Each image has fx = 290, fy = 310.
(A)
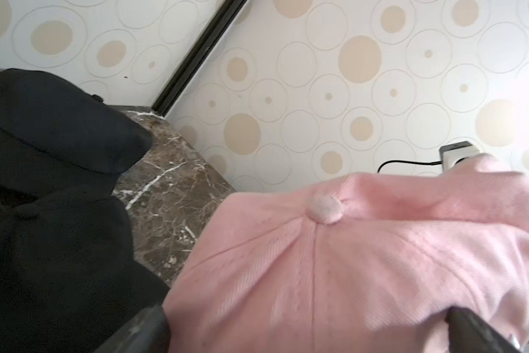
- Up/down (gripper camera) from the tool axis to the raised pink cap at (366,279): up
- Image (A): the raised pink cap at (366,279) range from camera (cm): 8.9
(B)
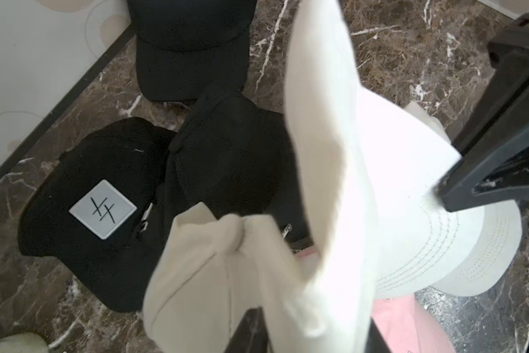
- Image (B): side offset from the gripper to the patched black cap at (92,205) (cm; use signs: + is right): -24.7
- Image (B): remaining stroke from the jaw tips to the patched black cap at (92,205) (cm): 21.3
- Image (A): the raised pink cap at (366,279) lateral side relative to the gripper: right
